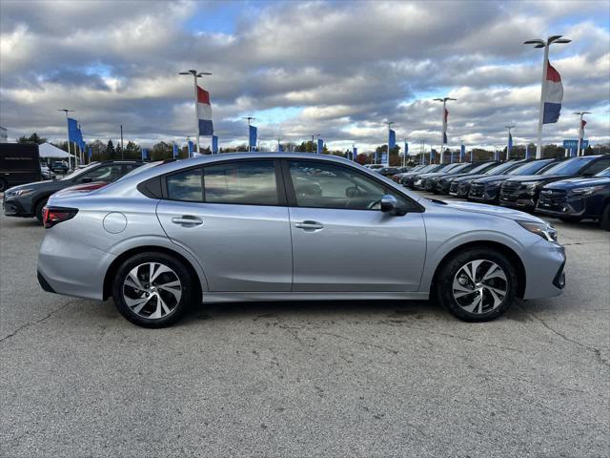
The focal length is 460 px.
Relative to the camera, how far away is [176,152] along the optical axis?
2840 inches

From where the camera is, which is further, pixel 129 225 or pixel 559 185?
pixel 559 185

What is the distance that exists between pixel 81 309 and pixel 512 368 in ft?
13.3

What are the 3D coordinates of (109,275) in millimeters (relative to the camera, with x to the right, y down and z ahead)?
(-1740, 411, 4043)

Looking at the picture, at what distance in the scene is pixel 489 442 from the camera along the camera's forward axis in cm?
250

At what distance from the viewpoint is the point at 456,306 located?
13.9ft

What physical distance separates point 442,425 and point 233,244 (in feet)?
7.22

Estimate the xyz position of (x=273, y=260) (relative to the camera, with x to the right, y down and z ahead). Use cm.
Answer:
(-28, 27, 403)

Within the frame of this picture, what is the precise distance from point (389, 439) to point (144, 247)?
2.60 meters

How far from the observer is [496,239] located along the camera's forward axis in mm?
4199

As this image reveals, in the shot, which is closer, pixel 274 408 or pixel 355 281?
pixel 274 408

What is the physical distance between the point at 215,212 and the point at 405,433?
2381 millimetres

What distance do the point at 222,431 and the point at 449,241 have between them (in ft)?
8.47

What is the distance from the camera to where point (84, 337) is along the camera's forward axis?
3957mm

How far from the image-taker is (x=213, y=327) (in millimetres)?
4160

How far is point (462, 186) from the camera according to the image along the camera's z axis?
57.3ft

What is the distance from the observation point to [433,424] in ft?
8.73

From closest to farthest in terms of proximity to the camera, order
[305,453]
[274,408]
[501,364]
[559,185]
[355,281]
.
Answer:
[305,453] < [274,408] < [501,364] < [355,281] < [559,185]

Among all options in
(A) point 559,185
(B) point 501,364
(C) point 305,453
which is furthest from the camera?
(A) point 559,185

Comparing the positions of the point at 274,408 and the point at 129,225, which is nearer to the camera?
the point at 274,408

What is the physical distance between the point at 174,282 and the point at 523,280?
10.6 ft

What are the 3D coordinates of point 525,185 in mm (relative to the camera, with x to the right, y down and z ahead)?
(5995, -1178, 12367)

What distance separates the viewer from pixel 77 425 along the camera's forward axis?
8.63 feet
